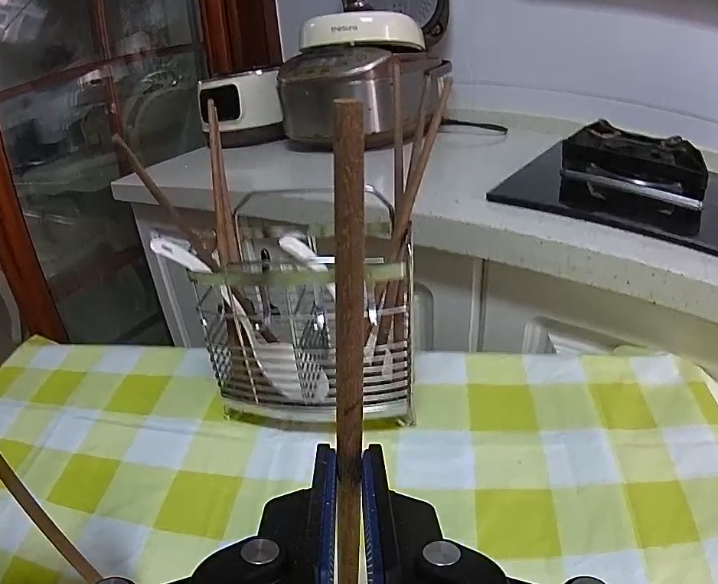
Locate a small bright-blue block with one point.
Can't see any small bright-blue block.
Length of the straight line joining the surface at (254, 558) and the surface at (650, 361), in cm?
~45.4 cm.
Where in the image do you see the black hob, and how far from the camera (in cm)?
(633, 175), 54.8 cm
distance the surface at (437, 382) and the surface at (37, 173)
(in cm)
~96.9 cm.
